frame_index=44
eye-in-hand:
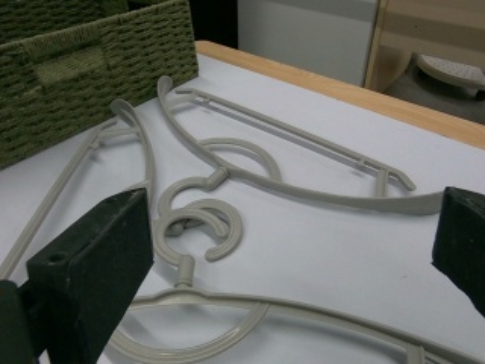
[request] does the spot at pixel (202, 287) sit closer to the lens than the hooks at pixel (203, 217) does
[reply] Yes
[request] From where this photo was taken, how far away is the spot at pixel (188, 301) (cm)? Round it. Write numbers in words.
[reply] Twenty-four centimetres
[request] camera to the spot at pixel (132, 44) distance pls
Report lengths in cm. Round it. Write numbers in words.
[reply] Forty-five centimetres
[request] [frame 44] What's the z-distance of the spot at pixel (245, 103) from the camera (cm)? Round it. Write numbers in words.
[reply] Forty-seven centimetres
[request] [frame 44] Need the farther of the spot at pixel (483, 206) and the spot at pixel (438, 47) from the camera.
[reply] The spot at pixel (438, 47)
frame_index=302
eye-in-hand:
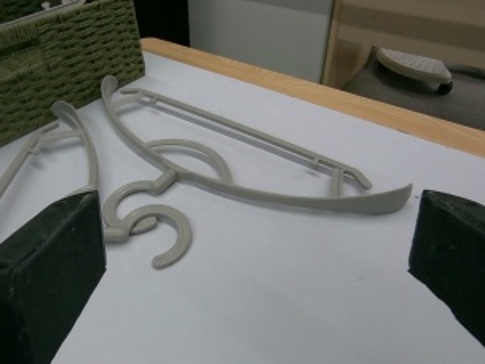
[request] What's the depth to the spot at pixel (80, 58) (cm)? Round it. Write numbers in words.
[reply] Forty-four centimetres
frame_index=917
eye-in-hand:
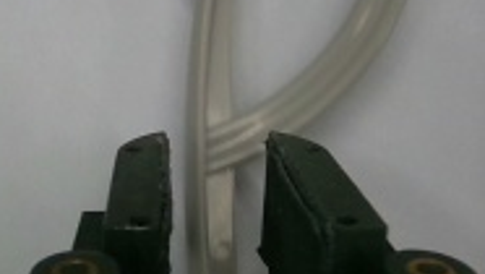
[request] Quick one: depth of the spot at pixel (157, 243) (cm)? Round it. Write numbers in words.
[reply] Seven centimetres
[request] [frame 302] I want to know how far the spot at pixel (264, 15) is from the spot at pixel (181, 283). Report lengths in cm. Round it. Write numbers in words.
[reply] One hundred forty-five centimetres
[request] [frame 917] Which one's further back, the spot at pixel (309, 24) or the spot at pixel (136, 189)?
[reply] The spot at pixel (309, 24)
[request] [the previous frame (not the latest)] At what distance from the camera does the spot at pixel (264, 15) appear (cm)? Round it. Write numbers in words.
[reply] One hundred forty-seven centimetres
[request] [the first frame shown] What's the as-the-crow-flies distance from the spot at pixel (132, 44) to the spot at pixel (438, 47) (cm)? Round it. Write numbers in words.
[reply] One hundred twenty-four centimetres
